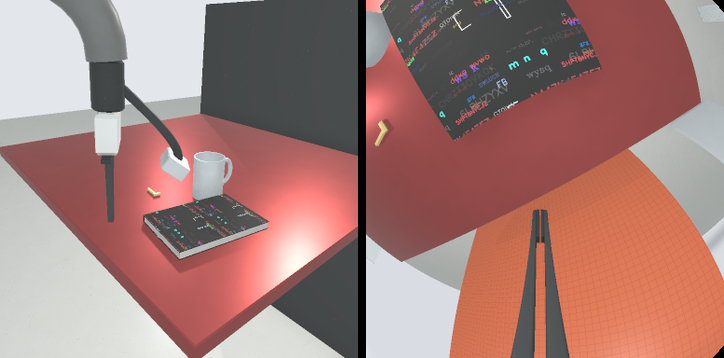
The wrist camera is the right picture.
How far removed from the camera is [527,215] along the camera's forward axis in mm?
694

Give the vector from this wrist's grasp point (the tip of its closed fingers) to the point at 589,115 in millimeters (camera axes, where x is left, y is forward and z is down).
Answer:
(-44, 3, -85)

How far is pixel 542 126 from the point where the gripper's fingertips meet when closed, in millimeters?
75

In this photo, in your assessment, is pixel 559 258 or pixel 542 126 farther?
pixel 559 258

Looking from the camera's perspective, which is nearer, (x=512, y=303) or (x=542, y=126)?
(x=542, y=126)

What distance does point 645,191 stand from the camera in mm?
429

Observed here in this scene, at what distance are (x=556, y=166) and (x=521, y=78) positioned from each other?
0.090 meters

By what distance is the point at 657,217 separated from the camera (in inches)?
13.75

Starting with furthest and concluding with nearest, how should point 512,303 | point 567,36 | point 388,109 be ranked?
point 512,303
point 388,109
point 567,36

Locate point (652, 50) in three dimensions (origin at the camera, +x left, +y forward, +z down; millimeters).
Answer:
(-105, 88, -121)

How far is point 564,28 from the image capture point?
74 millimetres

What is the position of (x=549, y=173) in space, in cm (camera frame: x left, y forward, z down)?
(-0.4, 16.2, -0.6)

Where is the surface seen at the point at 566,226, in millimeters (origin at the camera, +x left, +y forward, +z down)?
(-74, 529, 164)

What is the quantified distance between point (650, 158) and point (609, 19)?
1258mm

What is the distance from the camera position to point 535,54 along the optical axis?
85mm

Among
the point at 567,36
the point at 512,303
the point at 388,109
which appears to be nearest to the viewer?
the point at 567,36

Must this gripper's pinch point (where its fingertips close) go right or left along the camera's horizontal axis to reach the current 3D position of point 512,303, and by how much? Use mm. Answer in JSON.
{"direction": "left", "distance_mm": 97}

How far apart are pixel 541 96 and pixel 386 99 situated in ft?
0.570

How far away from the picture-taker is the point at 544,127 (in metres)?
0.134

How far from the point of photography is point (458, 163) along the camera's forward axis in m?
0.149

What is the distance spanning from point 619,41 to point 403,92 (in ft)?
0.687

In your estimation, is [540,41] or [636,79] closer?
[540,41]

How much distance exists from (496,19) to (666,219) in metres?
0.499

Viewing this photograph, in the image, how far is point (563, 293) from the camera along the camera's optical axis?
0.352 metres

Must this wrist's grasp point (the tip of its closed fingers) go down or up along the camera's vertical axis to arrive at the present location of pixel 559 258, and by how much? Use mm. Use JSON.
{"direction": "down", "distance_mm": 218}

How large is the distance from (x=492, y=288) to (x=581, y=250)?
377mm

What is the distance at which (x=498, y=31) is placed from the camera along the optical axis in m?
0.072
